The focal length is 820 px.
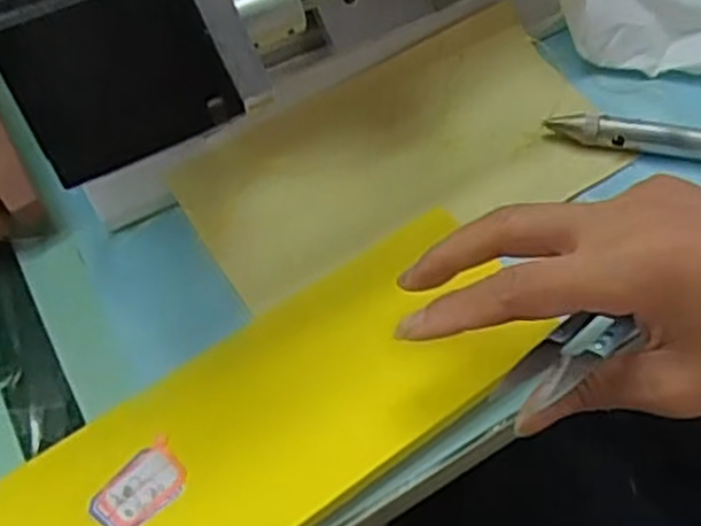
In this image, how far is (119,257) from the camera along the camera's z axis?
37.5cm

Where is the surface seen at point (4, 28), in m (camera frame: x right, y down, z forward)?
(-0.093, -0.064, 0.234)

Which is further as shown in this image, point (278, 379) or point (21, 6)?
point (278, 379)

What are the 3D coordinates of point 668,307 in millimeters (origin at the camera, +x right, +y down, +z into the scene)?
(96, 14, 242)

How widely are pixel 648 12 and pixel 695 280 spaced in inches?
8.52

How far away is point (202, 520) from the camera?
0.970ft

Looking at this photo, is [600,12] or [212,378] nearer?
[212,378]

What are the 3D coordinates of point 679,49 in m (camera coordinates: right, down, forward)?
(0.168, -0.109, 0.400)

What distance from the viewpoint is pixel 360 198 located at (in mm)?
379

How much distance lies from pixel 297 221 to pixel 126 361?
9.2 centimetres

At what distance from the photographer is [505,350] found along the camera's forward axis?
30.5cm

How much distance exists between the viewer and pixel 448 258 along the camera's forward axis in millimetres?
294

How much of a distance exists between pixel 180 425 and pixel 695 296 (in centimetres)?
18.6

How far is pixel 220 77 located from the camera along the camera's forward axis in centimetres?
24.6

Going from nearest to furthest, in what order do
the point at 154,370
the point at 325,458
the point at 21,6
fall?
the point at 21,6 < the point at 325,458 < the point at 154,370

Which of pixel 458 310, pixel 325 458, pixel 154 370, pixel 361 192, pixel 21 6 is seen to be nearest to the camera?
pixel 21 6

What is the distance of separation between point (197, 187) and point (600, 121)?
0.187 m

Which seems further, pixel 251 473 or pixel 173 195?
pixel 173 195

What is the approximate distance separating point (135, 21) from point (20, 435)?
0.174 meters

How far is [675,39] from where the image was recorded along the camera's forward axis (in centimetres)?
40.7

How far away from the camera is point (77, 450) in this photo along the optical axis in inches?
12.32

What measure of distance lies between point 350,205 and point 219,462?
131 millimetres

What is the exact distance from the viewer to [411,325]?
0.939 ft
